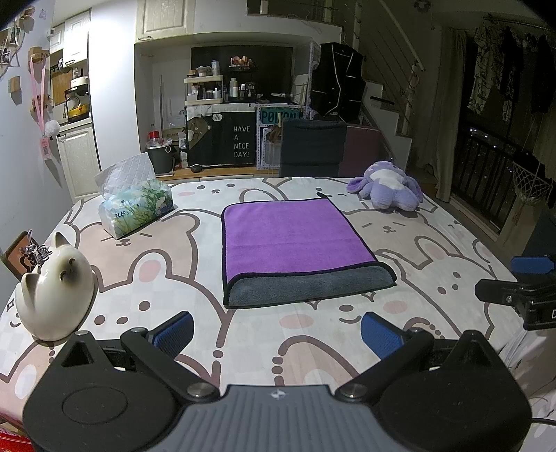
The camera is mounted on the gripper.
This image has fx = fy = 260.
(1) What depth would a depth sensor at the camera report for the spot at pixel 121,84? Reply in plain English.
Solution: The spot at pixel 121,84 appears at a camera distance of 1.46 m.
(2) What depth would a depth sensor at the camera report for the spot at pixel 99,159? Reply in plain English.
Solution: The spot at pixel 99,159 appears at a camera distance of 1.80 m.
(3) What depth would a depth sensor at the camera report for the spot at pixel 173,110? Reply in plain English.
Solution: The spot at pixel 173,110 appears at a camera distance of 2.10 m.
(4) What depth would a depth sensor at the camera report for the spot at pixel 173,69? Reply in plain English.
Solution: The spot at pixel 173,69 appears at a camera distance of 1.83 m.
